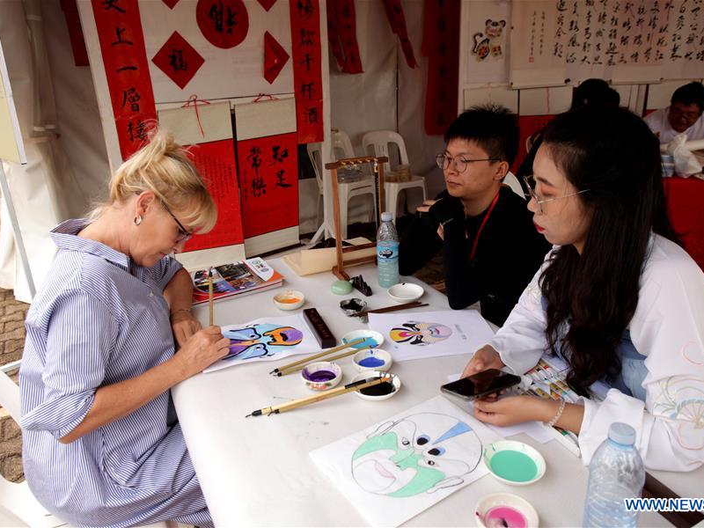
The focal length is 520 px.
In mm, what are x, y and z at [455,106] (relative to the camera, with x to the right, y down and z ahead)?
(1057, -1603, 5276)

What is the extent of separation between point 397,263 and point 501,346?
60 cm

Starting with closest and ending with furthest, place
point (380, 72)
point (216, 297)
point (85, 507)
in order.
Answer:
point (85, 507) → point (216, 297) → point (380, 72)

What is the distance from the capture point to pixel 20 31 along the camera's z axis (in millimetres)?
3051

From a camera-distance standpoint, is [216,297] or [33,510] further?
[216,297]

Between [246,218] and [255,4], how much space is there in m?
1.44

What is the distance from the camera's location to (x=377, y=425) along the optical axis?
1.13 meters

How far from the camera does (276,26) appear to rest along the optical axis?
11.4ft

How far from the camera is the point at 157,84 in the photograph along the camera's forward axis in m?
3.14

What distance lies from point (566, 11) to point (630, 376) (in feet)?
14.4

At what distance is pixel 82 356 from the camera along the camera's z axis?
116cm

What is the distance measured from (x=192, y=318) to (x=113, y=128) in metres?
1.92

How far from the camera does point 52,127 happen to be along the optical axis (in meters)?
3.38

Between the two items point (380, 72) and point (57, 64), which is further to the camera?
point (380, 72)

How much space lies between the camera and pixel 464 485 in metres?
0.96

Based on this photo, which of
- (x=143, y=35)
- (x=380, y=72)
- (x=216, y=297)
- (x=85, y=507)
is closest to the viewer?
(x=85, y=507)

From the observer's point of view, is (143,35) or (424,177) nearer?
(143,35)

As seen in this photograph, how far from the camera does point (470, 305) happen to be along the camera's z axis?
1752mm

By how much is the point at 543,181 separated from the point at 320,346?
2.42ft

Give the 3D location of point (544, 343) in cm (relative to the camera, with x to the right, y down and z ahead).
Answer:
(53, 22, 141)

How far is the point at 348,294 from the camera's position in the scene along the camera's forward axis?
5.99 ft

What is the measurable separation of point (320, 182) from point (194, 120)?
144 centimetres

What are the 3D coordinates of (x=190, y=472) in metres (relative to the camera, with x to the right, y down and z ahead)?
(-0.41, 0.53, 1.34)
